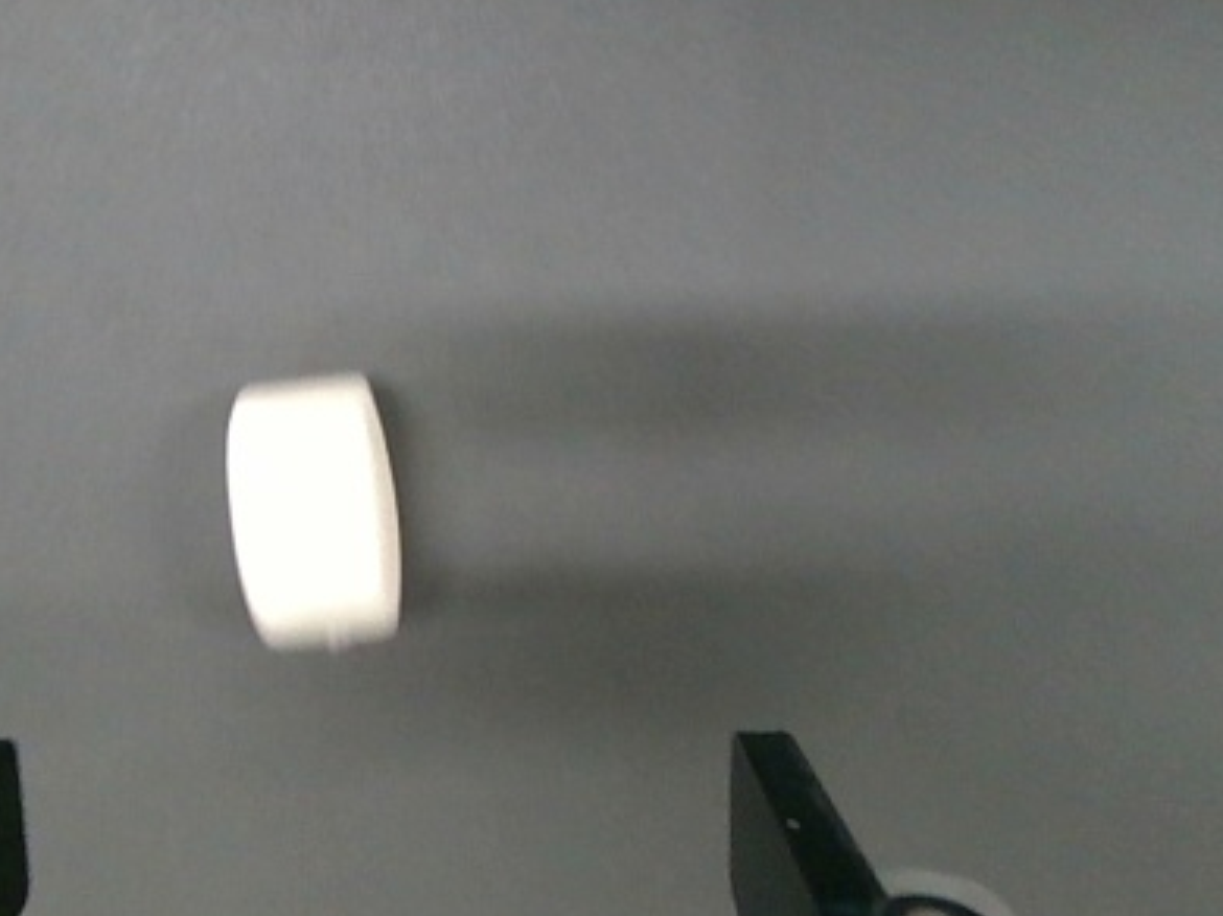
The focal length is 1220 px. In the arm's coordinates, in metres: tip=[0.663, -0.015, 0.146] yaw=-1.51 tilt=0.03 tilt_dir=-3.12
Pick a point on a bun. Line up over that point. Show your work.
Bun: at (308, 512)
Where the gripper would land: (419, 528)
Gap right in the picture ≈ -0.024 m
Gap up in the picture ≈ 0.012 m
Picture right, in the arm's axes = (cos(yaw), sin(yaw)) = (cos(-1.51), sin(-1.51)) = (0.061, -0.998)
Picture up, in the arm's axes = (-sin(yaw), cos(yaw)) = (0.998, 0.061)
Move = gap right * picture right + gap up * picture up = -0.024 * (0.061, -0.998) + 0.012 * (0.998, 0.061) = (0.011, 0.025) m
Goal = tip + move = (0.663, -0.015) + (0.011, 0.025) = (0.674, 0.010) m
Length of the move = sqrt(0.011^2 + 0.025^2) = 0.027 m
Lined up before the move (within 0.02 m)? 0.027 >= 0.02, so no
